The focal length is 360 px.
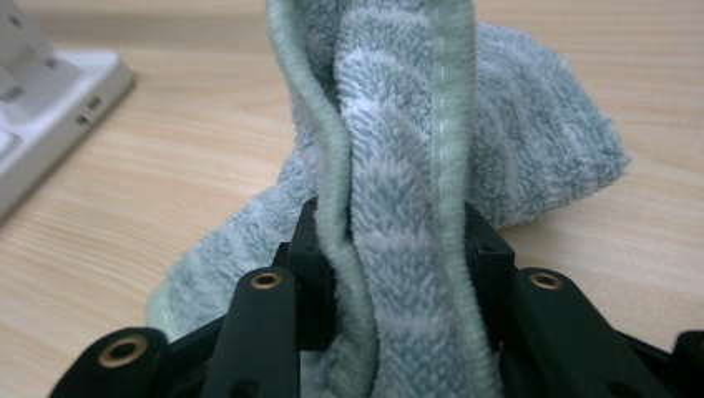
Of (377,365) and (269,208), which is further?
(269,208)

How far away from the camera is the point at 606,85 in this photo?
159 mm

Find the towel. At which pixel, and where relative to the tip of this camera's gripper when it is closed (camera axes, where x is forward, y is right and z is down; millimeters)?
[399, 208], offset (-46, 0, -5)

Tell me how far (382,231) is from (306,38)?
4.3 cm

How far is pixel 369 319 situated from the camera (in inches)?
2.76

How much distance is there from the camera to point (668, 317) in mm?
105

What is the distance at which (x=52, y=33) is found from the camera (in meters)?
0.29

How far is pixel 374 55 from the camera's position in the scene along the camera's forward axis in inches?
2.79

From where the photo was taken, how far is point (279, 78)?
203 millimetres

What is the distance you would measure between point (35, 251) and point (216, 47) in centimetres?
15.2

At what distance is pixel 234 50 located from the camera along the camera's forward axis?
227 millimetres

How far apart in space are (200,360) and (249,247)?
0.120ft

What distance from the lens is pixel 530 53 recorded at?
0.10m

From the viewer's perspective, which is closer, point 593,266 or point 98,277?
point 593,266

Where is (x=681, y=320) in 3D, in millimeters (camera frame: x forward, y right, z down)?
(104, 95, 35)

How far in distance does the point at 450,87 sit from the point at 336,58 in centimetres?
2.4

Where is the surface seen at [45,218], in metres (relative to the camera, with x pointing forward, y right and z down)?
(0.172, -0.147, 0.009)

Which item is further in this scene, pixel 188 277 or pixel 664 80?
pixel 664 80
